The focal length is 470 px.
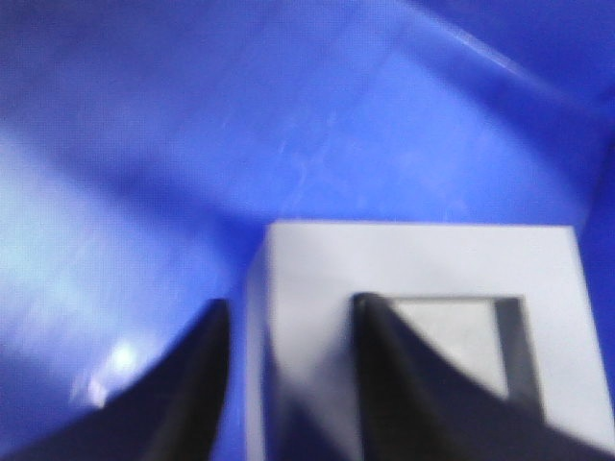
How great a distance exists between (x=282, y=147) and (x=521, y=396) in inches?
5.95

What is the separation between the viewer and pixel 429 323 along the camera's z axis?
126 millimetres

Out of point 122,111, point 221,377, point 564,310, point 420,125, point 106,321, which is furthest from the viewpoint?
point 420,125

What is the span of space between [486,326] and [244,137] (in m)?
0.141

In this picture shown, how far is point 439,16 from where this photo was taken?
273mm

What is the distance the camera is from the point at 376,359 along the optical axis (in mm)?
100

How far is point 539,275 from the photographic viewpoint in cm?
13.8

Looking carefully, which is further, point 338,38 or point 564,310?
point 338,38

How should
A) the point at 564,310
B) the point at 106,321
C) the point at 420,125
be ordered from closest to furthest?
the point at 564,310
the point at 106,321
the point at 420,125

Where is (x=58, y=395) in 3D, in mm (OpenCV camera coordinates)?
(-93, 71, 184)

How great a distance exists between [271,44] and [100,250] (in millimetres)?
135

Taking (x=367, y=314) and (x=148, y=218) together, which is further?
(x=148, y=218)

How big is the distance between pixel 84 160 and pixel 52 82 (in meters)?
0.044

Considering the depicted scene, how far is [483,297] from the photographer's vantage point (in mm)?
136

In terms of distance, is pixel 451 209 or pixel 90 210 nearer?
pixel 90 210

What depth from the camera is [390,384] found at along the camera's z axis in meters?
0.088

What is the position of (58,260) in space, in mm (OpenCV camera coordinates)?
(-101, 21, 199)

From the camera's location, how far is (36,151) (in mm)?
213

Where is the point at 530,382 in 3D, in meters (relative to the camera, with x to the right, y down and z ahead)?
(0.056, 0.042, 0.117)

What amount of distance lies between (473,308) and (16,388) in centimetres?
17.0

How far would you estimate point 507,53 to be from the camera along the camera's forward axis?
26.8cm

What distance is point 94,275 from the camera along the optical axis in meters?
0.200

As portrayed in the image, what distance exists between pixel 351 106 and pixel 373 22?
0.058 metres
